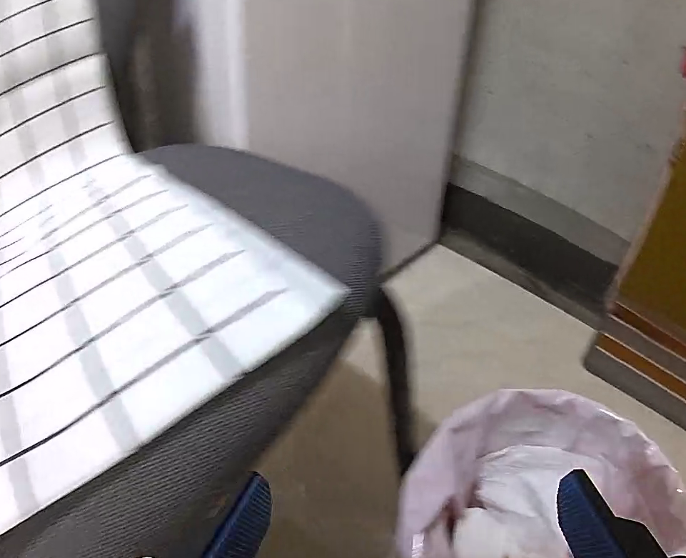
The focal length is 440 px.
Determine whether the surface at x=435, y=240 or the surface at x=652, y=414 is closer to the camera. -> The surface at x=652, y=414.
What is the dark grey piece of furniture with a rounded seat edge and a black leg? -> It is a chair.
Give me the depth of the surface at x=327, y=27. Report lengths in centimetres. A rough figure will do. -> 51 cm.
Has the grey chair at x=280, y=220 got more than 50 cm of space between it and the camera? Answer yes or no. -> No.
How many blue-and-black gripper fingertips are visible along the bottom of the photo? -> There are two gripper fingertips visible.
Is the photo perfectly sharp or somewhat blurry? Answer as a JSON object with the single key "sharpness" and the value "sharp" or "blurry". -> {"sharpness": "blurry"}
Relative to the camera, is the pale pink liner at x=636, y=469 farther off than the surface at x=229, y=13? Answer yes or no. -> No.
